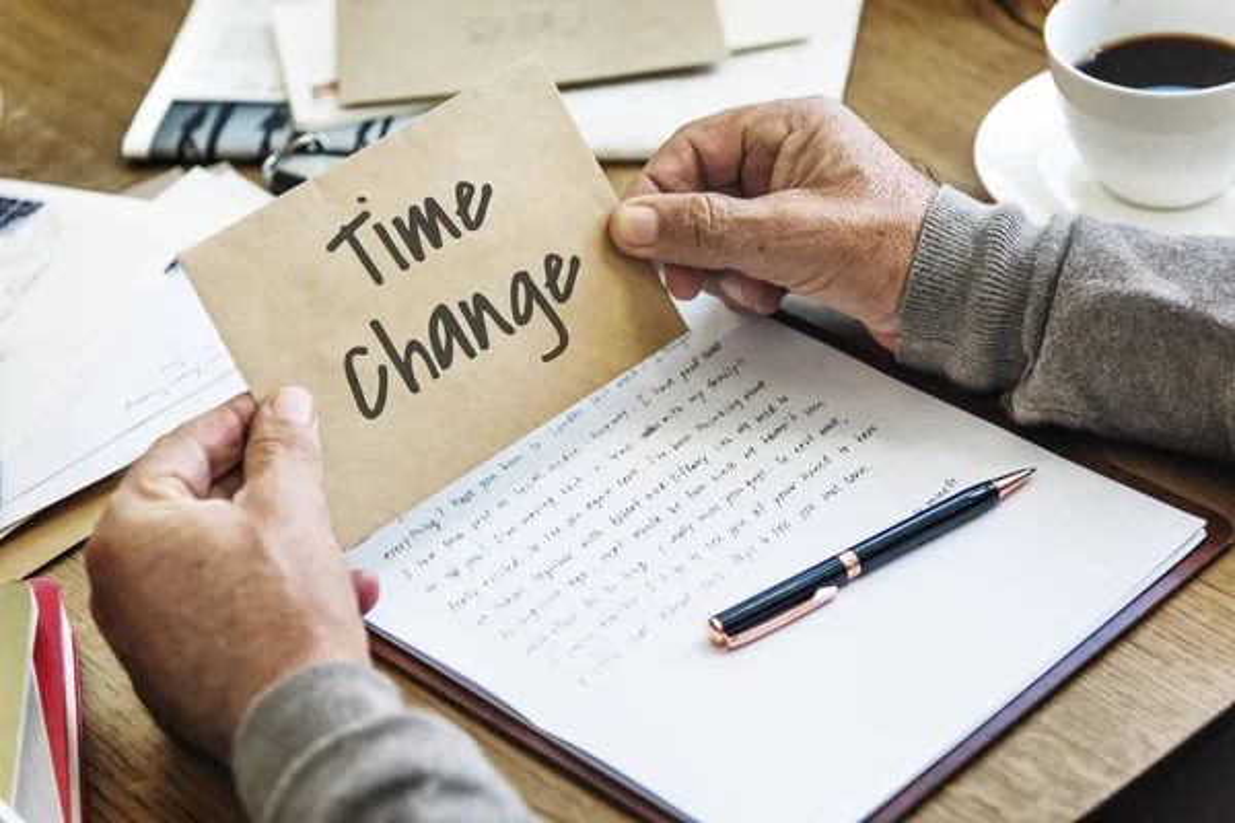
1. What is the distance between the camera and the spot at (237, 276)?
about 32.6 inches
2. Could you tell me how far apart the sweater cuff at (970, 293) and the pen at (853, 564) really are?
about 5.3 inches
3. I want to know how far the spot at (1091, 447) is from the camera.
about 34.0 inches
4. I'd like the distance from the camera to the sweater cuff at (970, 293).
about 34.7 inches
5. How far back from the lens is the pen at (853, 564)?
about 32.1 inches
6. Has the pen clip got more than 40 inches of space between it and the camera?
no
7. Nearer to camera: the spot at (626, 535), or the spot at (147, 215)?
the spot at (626, 535)
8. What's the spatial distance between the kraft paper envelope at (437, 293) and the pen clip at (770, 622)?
about 7.2 inches
